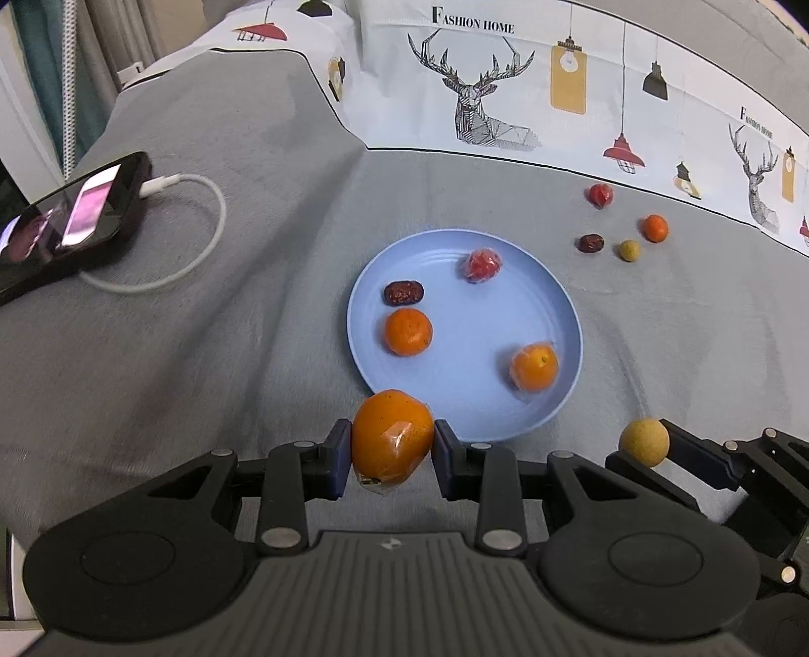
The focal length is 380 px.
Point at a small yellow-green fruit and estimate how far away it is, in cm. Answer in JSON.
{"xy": [644, 438], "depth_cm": 14.4}
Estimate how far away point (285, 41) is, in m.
0.316
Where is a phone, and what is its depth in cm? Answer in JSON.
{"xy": [80, 227], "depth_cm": 14.1}
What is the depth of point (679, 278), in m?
0.369
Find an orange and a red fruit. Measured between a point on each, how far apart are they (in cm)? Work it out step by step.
Orange: pixel (392, 429), depth ≈ 13.1 cm
Red fruit: pixel (599, 194), depth ≈ 40.4 cm
Difference in the image plane ≈ 33.9 cm
Depth difference = 40.4 − 13.1 = 27.3 cm
Straight-line distance = √(difference in the image plane² + depth difference²) = √(33.9² + 27.3²) = 43.5 cm
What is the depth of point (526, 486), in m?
0.093
